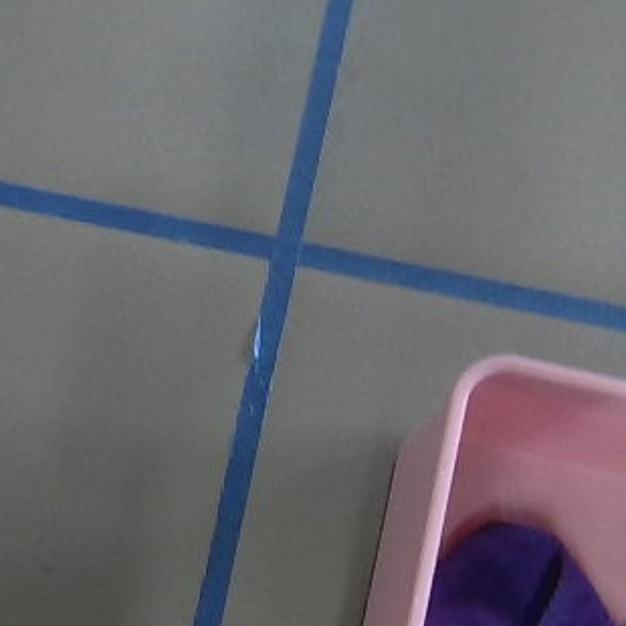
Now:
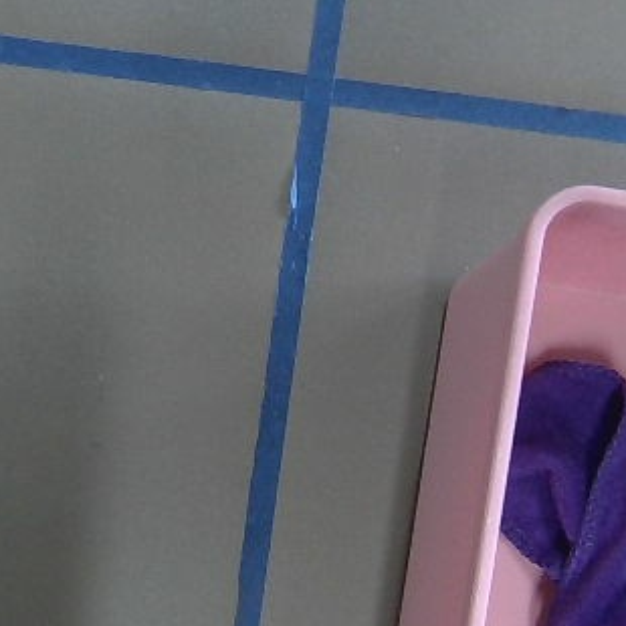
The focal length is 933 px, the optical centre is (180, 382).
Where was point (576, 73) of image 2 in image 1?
[526, 254]
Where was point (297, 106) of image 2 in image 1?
[266, 264]
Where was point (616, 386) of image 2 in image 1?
[555, 551]
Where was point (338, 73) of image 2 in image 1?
[305, 238]
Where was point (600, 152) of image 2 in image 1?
[547, 327]
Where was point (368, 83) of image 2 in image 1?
[333, 249]
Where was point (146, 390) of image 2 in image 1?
[102, 518]
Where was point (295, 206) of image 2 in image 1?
[257, 356]
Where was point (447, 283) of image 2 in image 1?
[397, 439]
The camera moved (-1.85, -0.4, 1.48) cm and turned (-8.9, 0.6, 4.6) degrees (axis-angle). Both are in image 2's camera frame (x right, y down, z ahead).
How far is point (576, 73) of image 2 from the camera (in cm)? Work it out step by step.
Match in image 1: (526, 254)
Lens distortion: small
With the camera's turn undone = (526, 254) rotated by (8.9, -0.6, -4.6) degrees = (510, 74)
Disparity in x = 510 − 576 = -66 px
Pixels from centre = 510 − 180 = 330 px
Depth = (focal length × move right − pixels from centre × move ahead) ÷ disparity = (933 × (-1.85) − 330 × 1.48) ÷ (-66) = (-1726.05 − 488.4) ÷ (-66) = -2214.45 ÷ (-66) = 33.6 cm
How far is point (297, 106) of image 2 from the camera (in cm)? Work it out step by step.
Match in image 1: (266, 264)
Lens distortion: small
With the camera's turn undone = (266, 264) rotated by (8.9, -0.6, -4.6) degrees = (243, 106)
Disparity in x = 243 − 297 = -54 px
Pixels from centre = 243 − 180 = 63 px
Depth = (focal length × move right − pixels from centre × move ahead) ÷ disparity = (933 × (-1.85) − 63 × 1.48) ÷ (-54) = (-1726.05 − 93.24) ÷ (-54) = -1819.29 ÷ (-54) = 33.7 cm
